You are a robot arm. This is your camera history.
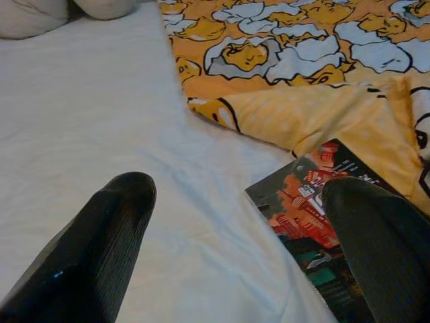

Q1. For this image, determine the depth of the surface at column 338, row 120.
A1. Looks like 36.4 cm.

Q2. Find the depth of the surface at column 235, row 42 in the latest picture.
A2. Around 65.2 cm.

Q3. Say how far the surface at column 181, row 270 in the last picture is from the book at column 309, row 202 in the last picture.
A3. Just about 16.2 cm.

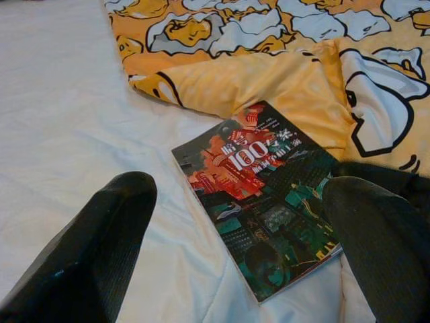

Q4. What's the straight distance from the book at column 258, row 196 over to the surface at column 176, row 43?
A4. Close to 39.5 cm.

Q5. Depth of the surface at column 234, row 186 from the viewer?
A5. It's roughly 30.7 cm from the lens.

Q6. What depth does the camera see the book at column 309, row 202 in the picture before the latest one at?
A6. Looks like 31.8 cm.

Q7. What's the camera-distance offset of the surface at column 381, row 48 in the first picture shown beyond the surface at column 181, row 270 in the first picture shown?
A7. I'd say 27.5 cm.

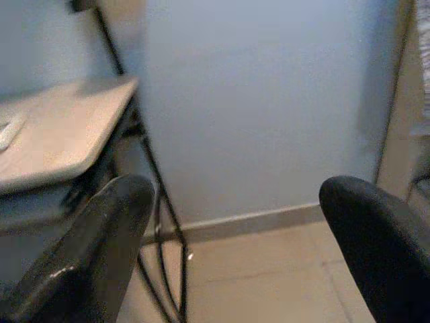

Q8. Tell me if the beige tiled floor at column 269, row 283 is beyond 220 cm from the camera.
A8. no

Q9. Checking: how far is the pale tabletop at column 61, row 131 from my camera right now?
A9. The pale tabletop at column 61, row 131 sits about 47.4 cm away.

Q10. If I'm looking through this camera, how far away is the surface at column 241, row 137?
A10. Maybe 86.0 cm.

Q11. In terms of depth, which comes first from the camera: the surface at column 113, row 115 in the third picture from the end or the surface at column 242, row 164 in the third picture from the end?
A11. The surface at column 242, row 164 in the third picture from the end, by the look of it.

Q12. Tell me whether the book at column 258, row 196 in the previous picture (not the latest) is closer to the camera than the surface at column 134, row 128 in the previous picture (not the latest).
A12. yes

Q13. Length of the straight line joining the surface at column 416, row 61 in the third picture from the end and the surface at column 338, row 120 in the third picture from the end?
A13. roughly 29.7 cm

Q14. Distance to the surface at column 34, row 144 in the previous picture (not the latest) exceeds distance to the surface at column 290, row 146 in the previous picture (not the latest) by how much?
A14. About 6.6 cm further away.

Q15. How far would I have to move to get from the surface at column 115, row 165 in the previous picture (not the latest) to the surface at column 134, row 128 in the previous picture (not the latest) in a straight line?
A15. It's about 7.2 cm.

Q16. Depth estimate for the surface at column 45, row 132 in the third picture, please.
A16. Close to 48.6 cm.

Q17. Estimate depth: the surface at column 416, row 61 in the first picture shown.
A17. It's 51.6 cm away.

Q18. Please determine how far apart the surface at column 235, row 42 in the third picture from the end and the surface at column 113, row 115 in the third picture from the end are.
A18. Looks like 34.3 cm.

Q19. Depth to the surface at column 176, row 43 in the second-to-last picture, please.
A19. Estimated at 54.7 cm.

